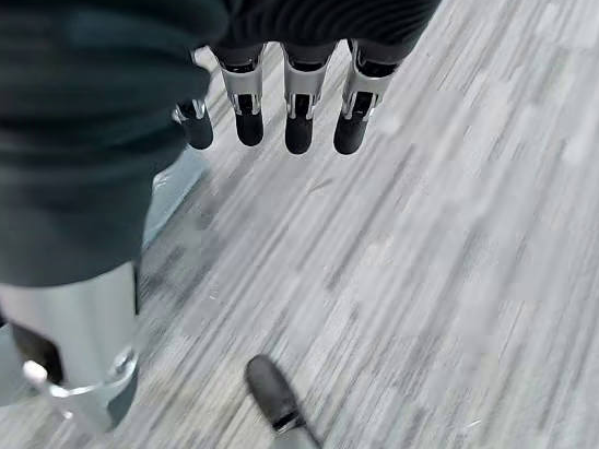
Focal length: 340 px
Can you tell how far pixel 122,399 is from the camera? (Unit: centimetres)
7.2 cm
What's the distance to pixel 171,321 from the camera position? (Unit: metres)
0.577 m
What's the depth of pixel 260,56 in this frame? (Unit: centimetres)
12.4 cm
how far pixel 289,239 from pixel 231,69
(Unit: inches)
20.7 in
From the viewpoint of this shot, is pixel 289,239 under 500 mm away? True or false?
false
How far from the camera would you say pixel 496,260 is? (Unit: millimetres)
687 mm
